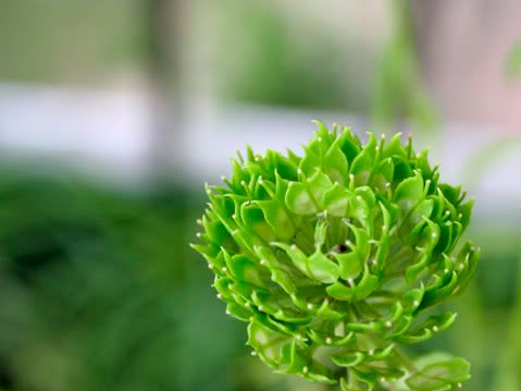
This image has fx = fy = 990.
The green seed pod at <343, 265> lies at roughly 0.098 metres from the camera.
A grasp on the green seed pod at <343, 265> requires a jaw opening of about 0.032 metres.
